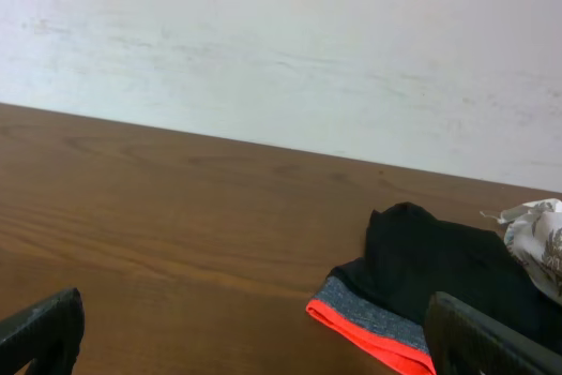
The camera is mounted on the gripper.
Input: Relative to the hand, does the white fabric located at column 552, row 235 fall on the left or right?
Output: right
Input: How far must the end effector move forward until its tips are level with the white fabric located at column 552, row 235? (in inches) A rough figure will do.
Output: 8 inches
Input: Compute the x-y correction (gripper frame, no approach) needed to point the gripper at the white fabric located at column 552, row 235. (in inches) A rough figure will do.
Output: 11 inches to the right, then 4 inches down
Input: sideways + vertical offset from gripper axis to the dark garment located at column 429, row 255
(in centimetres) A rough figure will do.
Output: 17 centimetres to the right, then 12 centimetres down
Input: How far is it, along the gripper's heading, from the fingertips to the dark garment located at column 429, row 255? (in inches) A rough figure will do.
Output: 8 inches
